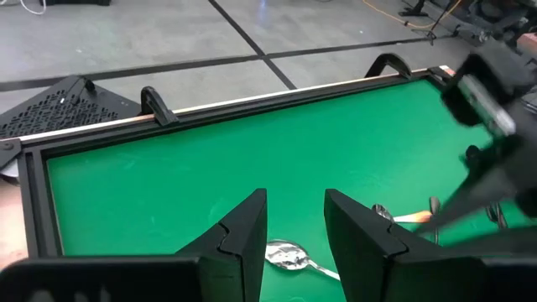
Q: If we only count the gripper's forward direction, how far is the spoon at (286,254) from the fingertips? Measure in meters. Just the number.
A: 0.153
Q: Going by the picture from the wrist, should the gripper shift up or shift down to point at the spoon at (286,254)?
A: down
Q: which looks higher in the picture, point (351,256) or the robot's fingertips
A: the robot's fingertips
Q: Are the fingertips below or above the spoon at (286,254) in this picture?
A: above
